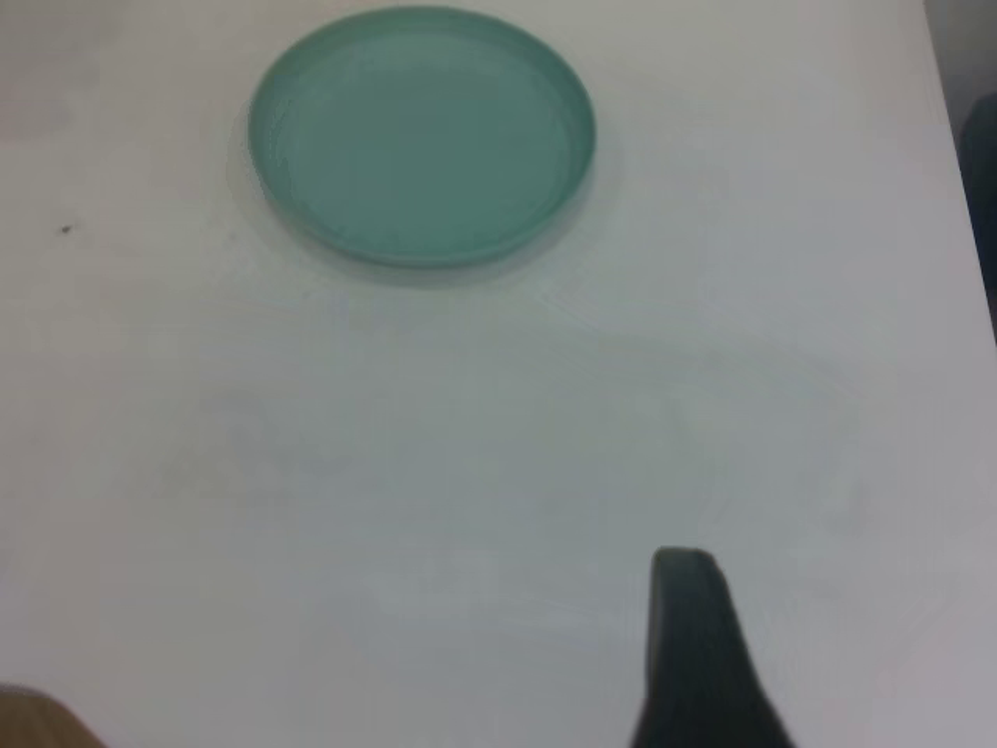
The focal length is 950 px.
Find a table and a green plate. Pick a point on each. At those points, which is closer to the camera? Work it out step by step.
Table: at (468, 468), depth ≈ 47.2 cm
Green plate: at (424, 134), depth ≈ 58.2 cm
Comparison: 47.2 < 58.2
Answer: table
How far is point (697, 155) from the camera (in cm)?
58.9
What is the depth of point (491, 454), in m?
0.477
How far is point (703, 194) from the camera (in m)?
0.572
